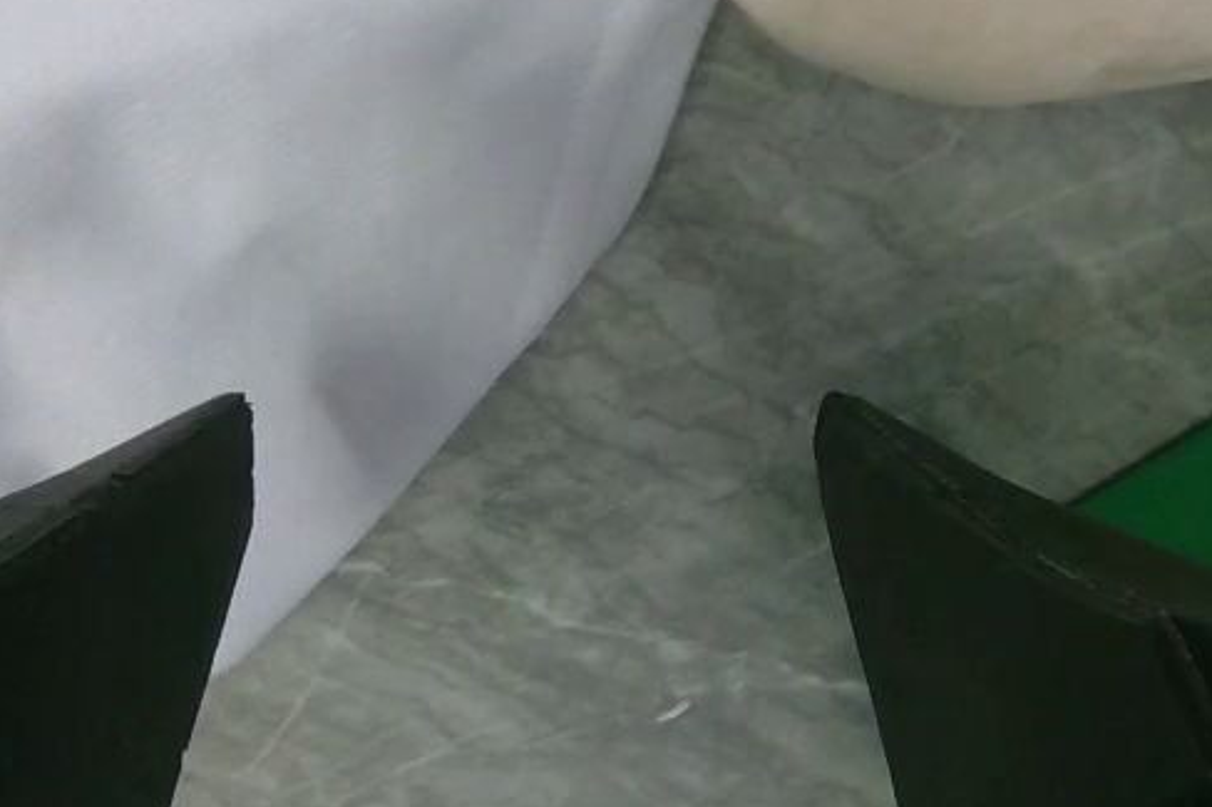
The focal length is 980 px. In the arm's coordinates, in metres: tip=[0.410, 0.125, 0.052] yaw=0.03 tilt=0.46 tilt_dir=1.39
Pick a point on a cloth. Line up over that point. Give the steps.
Cloth: pixel (214, 50)
Where the gripper would land: (521, 316)
Gap right in the picture ≈ -0.048 m
Gap up in the picture ≈ 0.049 m
Picture right, in the arm's axes = (cos(yaw), sin(yaw)) = (cos(0.03), sin(0.03)) = (1.000, 0.030)
Picture up, in the arm's axes = (-sin(yaw), cos(yaw)) = (-0.030, 1.000)
Move = gap right × picture right + gap up × picture up = -0.048 × (1.000, 0.030) + 0.049 × (-0.030, 1.000) = (-0.049, 0.048) m
Goal = tip + move = (0.410, 0.125) + (-0.049, 0.048) = (0.361, 0.173) m
Distance to move = √((-0.049)² + 0.048²) = 0.069 m
Lined up to begin with (within 0.02 m)? 0.069 ≥ 0.02, so no
